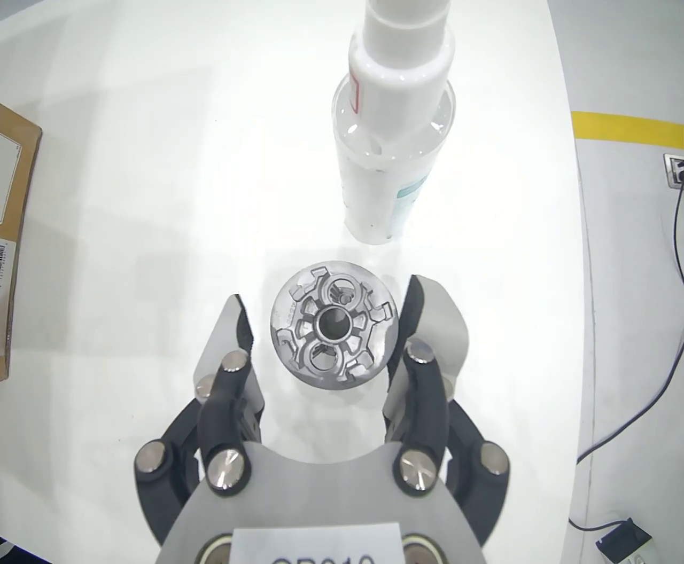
<question>Tell me the distance from the camera to pixel (292, 101).</question>
<answer>189 millimetres</answer>
<question>distance from camera to pixel (378, 112)?</question>
<answer>65 millimetres</answer>
<question>Order pixel (312, 459) and pixel (110, 238) by distance to the camera: which is closest?</question>
<answer>pixel (312, 459)</answer>
<question>Pixel (173, 319) is less than 84 millimetres from camera, true? Answer yes or no.</question>
<answer>no</answer>
<question>In the actual world, pixel (292, 101) is how far from pixel (312, 459)?</question>
<answer>252 millimetres</answer>
